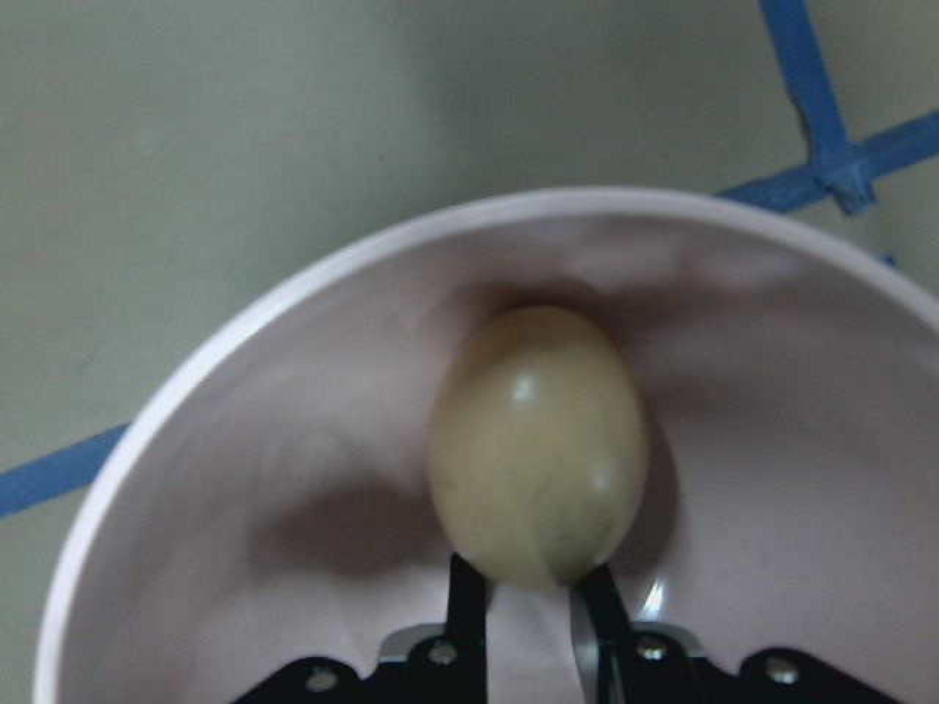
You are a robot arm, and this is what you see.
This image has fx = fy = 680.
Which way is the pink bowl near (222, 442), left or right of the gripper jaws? Confirmed: left.
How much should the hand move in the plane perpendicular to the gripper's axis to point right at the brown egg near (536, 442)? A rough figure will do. 0.00m to the right and 0.04m up, roughly.
